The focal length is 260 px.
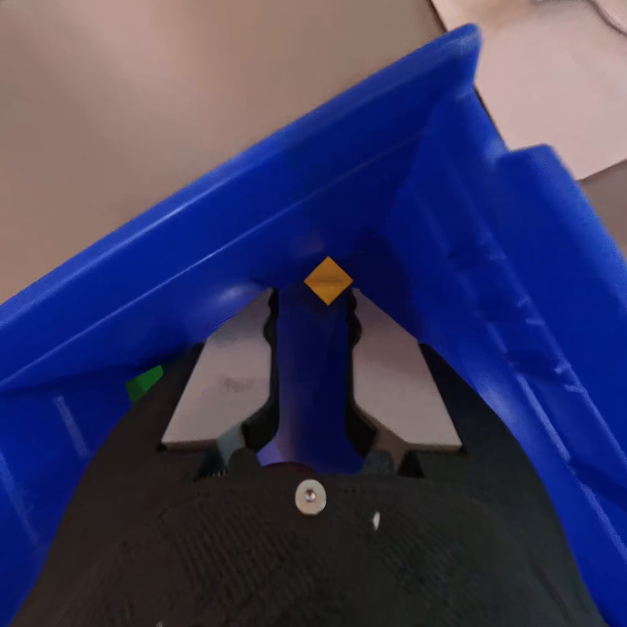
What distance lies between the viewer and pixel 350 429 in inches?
2.99

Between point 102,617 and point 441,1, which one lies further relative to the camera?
point 441,1

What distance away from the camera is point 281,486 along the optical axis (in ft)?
0.168

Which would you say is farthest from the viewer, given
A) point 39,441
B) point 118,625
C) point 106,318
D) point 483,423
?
point 39,441

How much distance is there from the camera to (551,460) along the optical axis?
0.108 metres

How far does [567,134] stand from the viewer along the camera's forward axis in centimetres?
15.1

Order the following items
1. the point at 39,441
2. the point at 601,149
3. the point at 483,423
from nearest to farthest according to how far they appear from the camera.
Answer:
the point at 483,423 → the point at 39,441 → the point at 601,149

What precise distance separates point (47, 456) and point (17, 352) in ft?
0.203

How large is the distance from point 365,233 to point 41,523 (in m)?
0.196

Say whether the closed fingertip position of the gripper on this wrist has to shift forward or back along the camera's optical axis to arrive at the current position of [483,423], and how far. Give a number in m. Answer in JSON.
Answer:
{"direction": "back", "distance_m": 0.085}

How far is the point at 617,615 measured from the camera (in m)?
0.117

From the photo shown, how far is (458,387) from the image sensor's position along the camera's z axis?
0.077 metres

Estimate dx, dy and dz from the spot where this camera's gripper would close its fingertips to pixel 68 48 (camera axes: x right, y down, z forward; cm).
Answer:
(-17.9, -17.9, 4.0)

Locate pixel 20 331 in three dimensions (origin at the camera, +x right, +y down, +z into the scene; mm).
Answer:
(-90, 5, 80)

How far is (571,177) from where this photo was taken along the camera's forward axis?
0.199 ft

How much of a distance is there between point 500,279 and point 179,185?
19.7cm

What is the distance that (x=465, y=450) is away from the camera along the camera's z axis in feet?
0.202

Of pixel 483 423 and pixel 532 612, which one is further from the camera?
pixel 483 423

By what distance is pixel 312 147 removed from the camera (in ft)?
0.231

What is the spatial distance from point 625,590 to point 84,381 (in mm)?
260

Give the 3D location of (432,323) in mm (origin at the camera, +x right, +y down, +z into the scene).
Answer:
(71, 6, 156)

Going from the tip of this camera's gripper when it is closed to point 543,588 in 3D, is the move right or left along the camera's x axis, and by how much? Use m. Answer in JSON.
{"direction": "right", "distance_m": 0.036}

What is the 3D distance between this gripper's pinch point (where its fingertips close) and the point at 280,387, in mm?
68

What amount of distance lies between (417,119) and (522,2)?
0.558 feet

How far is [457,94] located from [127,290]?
117 millimetres

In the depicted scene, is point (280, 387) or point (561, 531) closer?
point (561, 531)

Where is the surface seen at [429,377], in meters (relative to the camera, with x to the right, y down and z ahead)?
(0.035, 0.020, 0.080)
